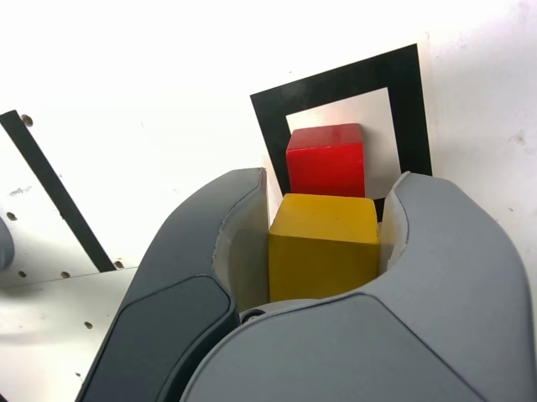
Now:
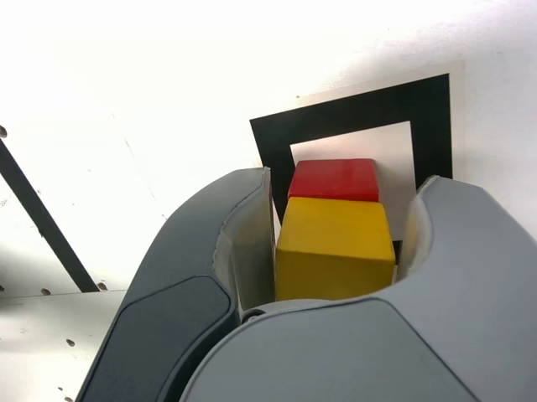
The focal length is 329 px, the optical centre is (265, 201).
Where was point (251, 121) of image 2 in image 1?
[251, 96]
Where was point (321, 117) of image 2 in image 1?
[312, 89]
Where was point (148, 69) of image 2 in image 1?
[160, 55]
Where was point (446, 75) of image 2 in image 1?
[415, 46]
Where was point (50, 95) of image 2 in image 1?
[73, 85]
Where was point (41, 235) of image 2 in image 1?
[62, 218]
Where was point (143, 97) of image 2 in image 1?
[155, 81]
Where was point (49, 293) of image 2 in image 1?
[68, 276]
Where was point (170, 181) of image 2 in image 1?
[181, 156]
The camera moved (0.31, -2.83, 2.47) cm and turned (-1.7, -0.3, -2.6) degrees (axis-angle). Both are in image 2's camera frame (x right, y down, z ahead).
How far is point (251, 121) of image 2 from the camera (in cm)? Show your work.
In image 1: (251, 96)
Lens distortion: small
Corrected for the turn = (251, 96) rotated by (1.7, 0.3, 2.6) degrees = (258, 85)
Shift in y = 85 - 121 = -36 px
Pixels from centre = 85 - 201 = -116 px
Depth = (focal length × move down - pixels from centre × move ahead) / shift = (329 × (-2.83) - (-116) × 2.47) / (-36) = (-931.07 - (-286.52)) / (-36) = -644.55 / (-36) = 17.9 cm
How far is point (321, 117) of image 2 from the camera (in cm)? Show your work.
In image 1: (312, 89)
Lens distortion: small
Corrected for the turn = (312, 89) rotated by (1.7, 0.3, 2.6) degrees = (320, 80)
Shift in y = 80 - 117 = -37 px
Pixels from centre = 80 - 201 = -121 px
Depth = (focal length × move down - pixels from centre × move ahead) / shift = (329 × (-2.83) - (-121) × 2.47) / (-37) = (-931.07 - (-298.87)) / (-37) = -632.2 / (-37) = 17.1 cm
